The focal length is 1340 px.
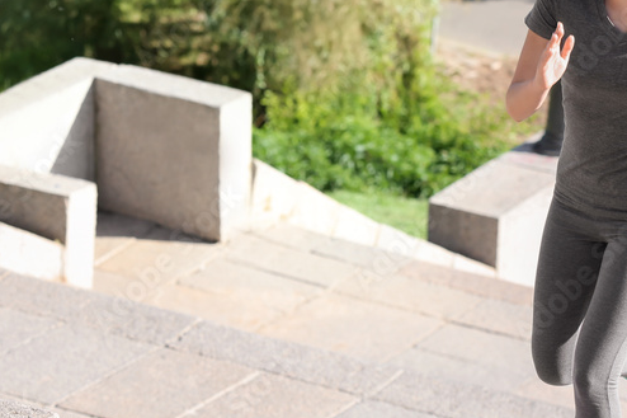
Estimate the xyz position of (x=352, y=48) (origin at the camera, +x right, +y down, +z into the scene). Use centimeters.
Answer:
(39, -162, 1366)

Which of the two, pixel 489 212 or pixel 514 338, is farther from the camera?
pixel 489 212

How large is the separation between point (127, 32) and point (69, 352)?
1054 cm

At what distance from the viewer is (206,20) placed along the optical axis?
14151 mm

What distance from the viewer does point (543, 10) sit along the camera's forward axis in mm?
3337

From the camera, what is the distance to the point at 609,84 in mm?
3215

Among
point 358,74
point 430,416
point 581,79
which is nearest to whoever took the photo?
point 581,79

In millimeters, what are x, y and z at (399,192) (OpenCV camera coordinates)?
(740, -142, 11600)

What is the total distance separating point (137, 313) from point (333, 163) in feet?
21.5

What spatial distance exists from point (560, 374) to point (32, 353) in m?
2.27

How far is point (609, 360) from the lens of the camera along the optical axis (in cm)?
333

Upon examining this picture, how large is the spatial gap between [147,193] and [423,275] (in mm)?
1623

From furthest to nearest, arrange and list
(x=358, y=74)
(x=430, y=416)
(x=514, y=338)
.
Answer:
(x=358, y=74), (x=514, y=338), (x=430, y=416)

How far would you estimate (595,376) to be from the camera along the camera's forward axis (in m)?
3.33

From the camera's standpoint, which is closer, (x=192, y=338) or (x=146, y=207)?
(x=192, y=338)

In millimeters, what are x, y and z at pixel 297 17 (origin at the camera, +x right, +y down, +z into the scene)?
(-160, -1907, 13395)

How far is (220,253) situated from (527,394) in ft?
7.07

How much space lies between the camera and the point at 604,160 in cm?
328

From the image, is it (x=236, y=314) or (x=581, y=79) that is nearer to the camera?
(x=581, y=79)

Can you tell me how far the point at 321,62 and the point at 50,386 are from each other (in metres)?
9.20

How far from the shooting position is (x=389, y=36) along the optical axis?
14.2m

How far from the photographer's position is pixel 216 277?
6.95 meters

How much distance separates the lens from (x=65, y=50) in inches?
603
